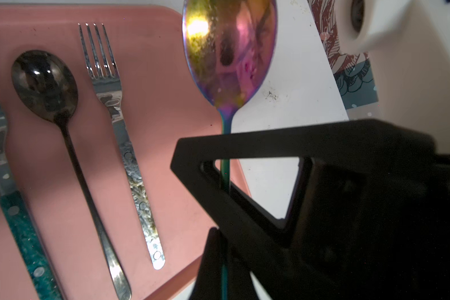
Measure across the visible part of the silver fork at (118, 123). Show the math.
Physical size ~ 23.5 cm
Endpoints: (89, 25), (162, 266)
Size in the image = sqrt((162 - 89)**2 + (266 - 25)**2) = 252 px
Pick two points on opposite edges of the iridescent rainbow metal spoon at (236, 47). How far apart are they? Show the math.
Physical size ~ 4.0 cm
Endpoints: (184, 47), (274, 47)
Size in the image = 274 - 184 = 90 px
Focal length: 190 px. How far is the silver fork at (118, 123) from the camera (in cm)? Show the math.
Depth = focal length * physical size / size in the image = 190 * 23.5 / 252 = 17.7 cm
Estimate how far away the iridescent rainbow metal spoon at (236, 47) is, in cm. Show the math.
Depth = focal length * physical size / size in the image = 190 * 4.0 / 90 = 8.4 cm
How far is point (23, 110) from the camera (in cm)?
15.7
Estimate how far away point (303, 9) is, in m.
0.383
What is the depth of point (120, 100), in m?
0.193
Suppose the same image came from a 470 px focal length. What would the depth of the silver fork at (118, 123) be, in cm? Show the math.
Depth = focal length * physical size / size in the image = 470 * 23.5 / 252 = 43.8 cm
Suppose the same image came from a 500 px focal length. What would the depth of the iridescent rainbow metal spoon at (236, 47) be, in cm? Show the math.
Depth = focal length * physical size / size in the image = 500 * 4.0 / 90 = 22.2 cm
